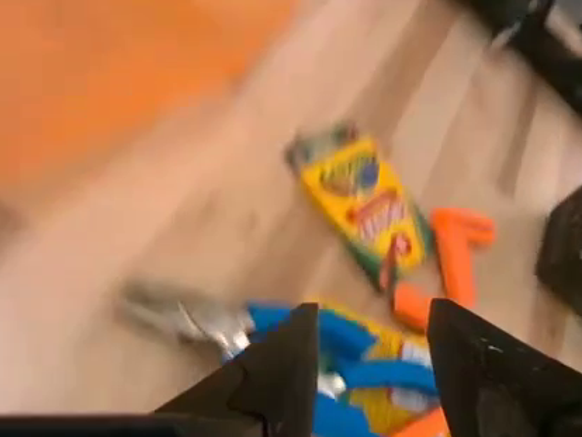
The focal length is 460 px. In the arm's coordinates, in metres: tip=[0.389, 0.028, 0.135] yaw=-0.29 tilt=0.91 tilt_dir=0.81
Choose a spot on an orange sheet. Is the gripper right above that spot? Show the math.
Orange sheet: at (35, 68)
Spot straight below the gripper: (206, 388)
Gap right in the image ≈ -0.112 m
Gap up in the image ≈ 0.154 m
Image right, in the arm's axes = (cos(yaw), sin(yaw)) = (cos(-0.29), sin(-0.29)) = (0.958, -0.286)
Image up, in the arm's axes = (-sin(yaw), cos(yaw)) = (0.286, 0.958)
Move = gap right · image right + gap up · image up = -0.112 · (0.958, -0.286) + 0.154 · (0.286, 0.958) = (-0.063, 0.180) m
Goal = tip + move = (0.389, 0.028) + (-0.063, 0.180) = (0.326, 0.208) m
Length of the move = √((-0.063)² + 0.180²) = 0.191 m
Lined up (within 0.02 m)? 0.191 ≥ 0.02, so no
